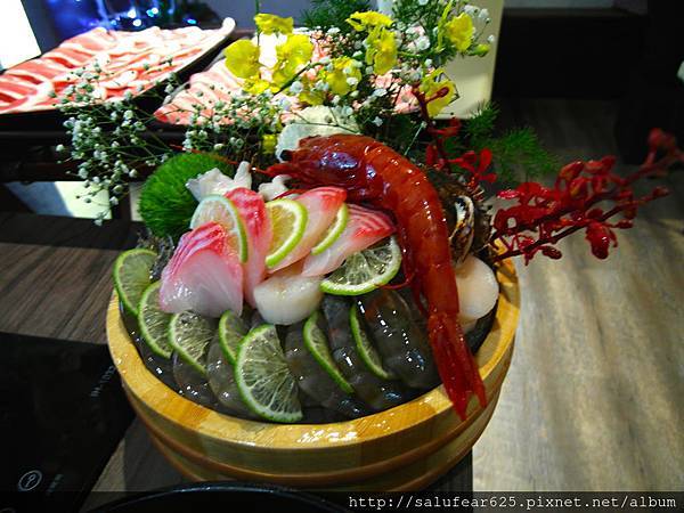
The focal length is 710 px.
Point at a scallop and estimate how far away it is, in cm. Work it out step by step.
Position in the image: (475, 290)
Edges: (471, 328), (475, 257)
Size in pixels = √((475 − 471)² + (328 − 257)²) = 71 px
True size ≈ 4.3 cm
Depth = focal length × true size / size in pixels = 710 × 4.3 / 71 = 43.0 cm
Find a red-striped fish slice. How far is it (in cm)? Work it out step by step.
Position in the image: (254, 236)
Edges: (249, 189), (255, 304)
Size in pixels = √((255 − 249)² + (304 − 189)²) = 115 px
True size ≈ 6.9 cm
Depth = focal length × true size / size in pixels = 710 × 6.9 / 115 = 42.6 cm
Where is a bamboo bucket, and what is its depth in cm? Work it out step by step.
Position in the image: (319, 446)
Edges: (152, 432), (490, 415)
Size in pixels = √((490 − 152)² + (432 − 415)²) = 338 px
True size ≈ 18.7 cm
Depth = focal length × true size / size in pixels = 710 × 18.7 / 338 = 39.3 cm
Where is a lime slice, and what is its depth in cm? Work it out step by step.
Position in the image: (267, 376)
Edges: (251, 331), (282, 421)
Size in pixels = √((282 − 251)² + (421 − 331)²) = 95 px
True size ≈ 5.3 cm
Depth = focal length × true size / size in pixels = 710 × 5.3 / 95 = 39.6 cm
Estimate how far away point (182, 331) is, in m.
0.425
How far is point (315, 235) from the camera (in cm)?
42.5
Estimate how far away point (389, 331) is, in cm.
40.4
